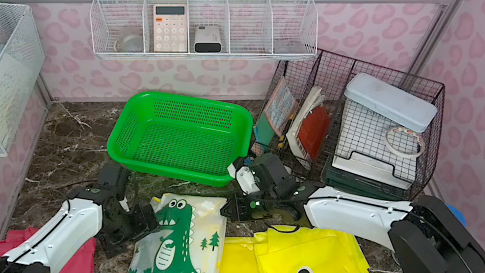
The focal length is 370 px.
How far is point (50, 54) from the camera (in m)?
1.137
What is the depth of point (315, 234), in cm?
90.3
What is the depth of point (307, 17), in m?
0.988
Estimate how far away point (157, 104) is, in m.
1.142
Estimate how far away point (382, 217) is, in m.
0.526
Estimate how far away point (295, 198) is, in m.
0.681
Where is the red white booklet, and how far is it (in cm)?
(307, 136), 103.3 cm
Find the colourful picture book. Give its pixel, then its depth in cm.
(280, 107), 110.5 cm
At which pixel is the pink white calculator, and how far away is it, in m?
(170, 22), 0.954 m
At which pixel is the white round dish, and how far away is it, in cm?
(131, 43), 94.5 cm
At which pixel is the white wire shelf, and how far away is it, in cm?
(152, 17), 95.0 cm
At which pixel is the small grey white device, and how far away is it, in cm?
(207, 39), 92.7 cm
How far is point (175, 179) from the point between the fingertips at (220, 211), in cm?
19.3
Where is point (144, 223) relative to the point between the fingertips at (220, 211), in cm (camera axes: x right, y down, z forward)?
-16.7, 0.3, -10.1
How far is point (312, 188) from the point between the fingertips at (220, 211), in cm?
27.8
